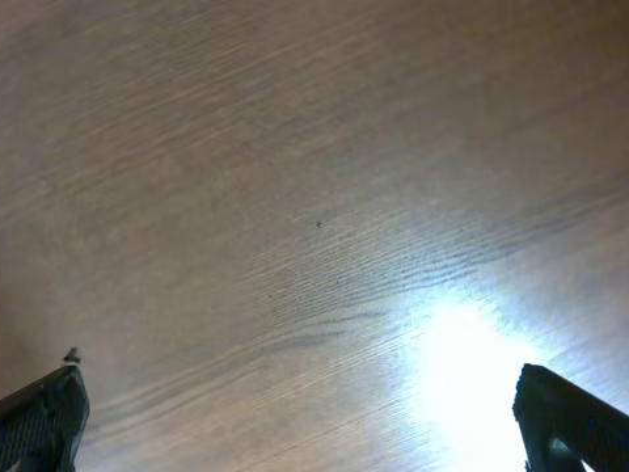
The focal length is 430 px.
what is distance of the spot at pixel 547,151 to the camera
0.318 m or so.
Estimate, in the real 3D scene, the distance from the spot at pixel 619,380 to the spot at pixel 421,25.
Approximately 0.333 m.
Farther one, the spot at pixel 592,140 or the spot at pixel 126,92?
That would be the spot at pixel 592,140.
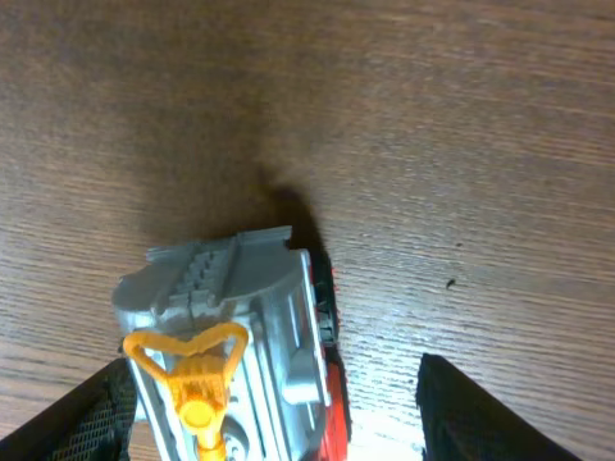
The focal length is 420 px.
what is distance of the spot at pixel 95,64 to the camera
0.131 m or so.
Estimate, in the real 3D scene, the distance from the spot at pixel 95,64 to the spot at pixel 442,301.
Approximately 0.149 m.
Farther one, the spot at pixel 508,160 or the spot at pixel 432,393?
That would be the spot at pixel 508,160.
